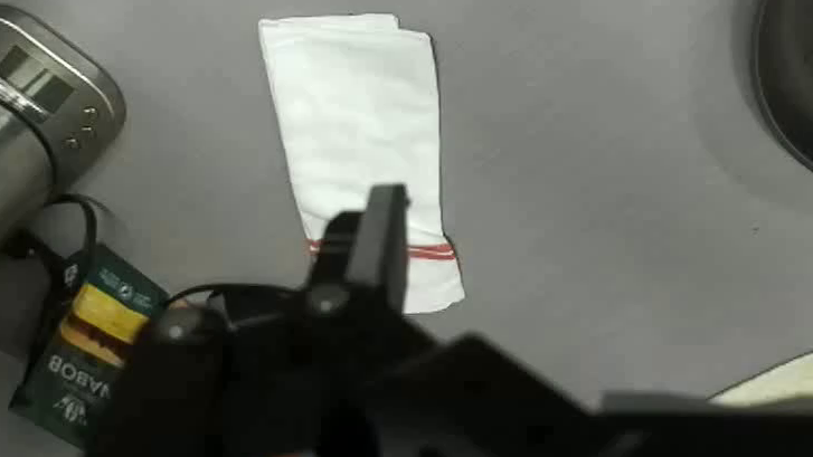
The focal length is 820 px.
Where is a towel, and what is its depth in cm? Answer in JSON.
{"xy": [351, 73], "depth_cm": 73.2}
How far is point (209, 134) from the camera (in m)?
0.795
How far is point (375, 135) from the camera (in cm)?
76.8
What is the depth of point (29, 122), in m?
0.730
